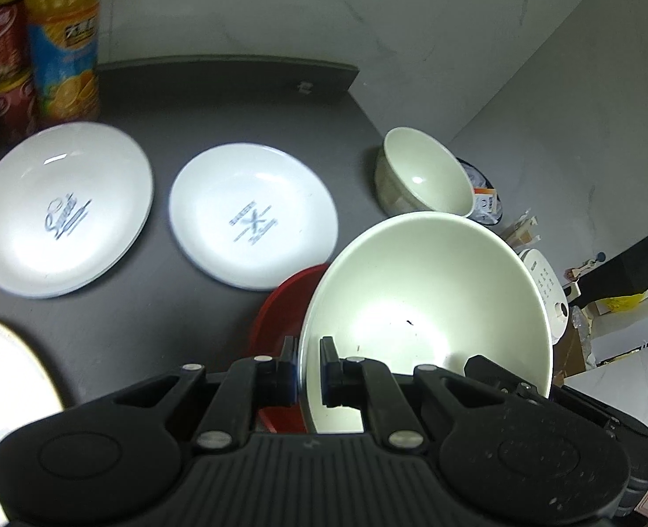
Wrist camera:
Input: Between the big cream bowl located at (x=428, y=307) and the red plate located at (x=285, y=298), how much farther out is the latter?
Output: 3.5 cm.
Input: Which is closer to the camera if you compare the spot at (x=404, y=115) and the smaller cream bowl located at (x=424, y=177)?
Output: The smaller cream bowl located at (x=424, y=177).
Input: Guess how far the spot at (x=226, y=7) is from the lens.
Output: 30.7 cm.
